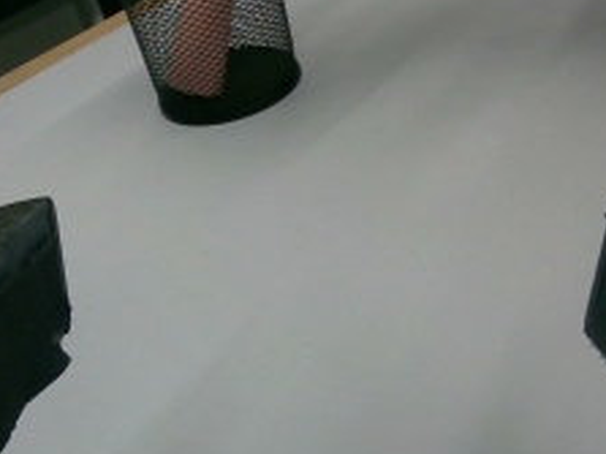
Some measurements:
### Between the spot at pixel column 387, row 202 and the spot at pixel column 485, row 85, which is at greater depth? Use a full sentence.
Given the spot at pixel column 387, row 202 and the spot at pixel column 485, row 85, the farther one from the lens is the spot at pixel column 485, row 85.

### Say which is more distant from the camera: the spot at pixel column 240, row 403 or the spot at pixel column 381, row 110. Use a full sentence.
Between the spot at pixel column 381, row 110 and the spot at pixel column 240, row 403, the one that lies farther from the camera is the spot at pixel column 381, row 110.

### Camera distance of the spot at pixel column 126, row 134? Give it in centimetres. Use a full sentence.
Along the camera's viewing axis, the spot at pixel column 126, row 134 is 33.0cm out.

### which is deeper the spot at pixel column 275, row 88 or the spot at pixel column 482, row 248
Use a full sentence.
Ranking the spot at pixel column 275, row 88 and the spot at pixel column 482, row 248 by depth, the farther comes out as the spot at pixel column 275, row 88.

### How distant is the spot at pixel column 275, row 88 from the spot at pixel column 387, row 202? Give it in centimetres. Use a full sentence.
A string stretched from the spot at pixel column 387, row 202 to the spot at pixel column 275, row 88 would measure 11.3cm.

